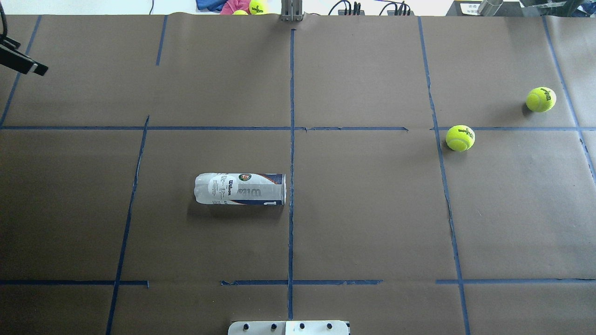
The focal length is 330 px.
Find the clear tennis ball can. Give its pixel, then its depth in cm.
(210, 188), 76.2 cm
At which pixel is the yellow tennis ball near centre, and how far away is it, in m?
(460, 137), 0.824 m
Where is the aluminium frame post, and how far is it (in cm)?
(291, 10), 99.0 cm
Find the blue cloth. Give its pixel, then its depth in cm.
(216, 5), 117.1 cm
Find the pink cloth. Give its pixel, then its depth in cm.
(230, 6), 115.8 cm
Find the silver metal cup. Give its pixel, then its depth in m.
(488, 8), 1.076 m
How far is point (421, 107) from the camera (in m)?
0.93
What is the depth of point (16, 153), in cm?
85.8
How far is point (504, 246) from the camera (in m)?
0.79
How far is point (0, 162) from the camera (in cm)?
85.5
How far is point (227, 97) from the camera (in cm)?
93.4
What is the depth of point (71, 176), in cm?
84.3
